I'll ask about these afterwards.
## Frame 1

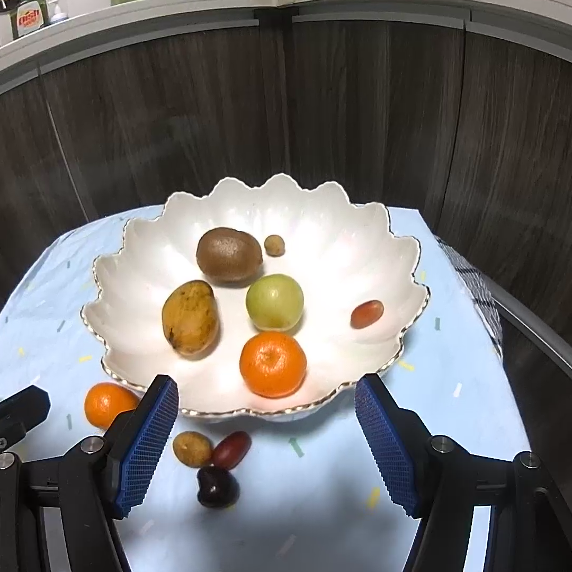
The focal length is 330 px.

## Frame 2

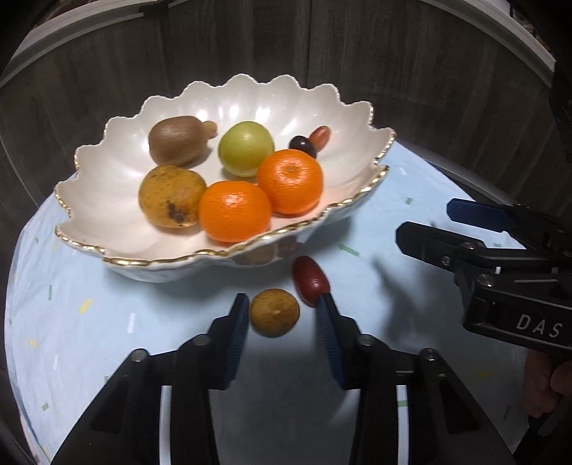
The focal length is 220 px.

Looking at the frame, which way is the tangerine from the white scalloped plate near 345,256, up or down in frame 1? Down.
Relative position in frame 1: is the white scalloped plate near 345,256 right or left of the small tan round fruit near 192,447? Right.
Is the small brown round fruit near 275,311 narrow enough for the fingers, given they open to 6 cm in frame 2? Yes.
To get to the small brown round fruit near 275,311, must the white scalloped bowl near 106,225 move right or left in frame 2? Right.
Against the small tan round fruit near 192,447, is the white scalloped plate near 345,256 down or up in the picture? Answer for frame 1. Up.
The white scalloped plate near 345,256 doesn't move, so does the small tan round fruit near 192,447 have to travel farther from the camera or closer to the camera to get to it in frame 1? Farther.
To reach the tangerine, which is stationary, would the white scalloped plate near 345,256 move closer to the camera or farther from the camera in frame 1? Closer.
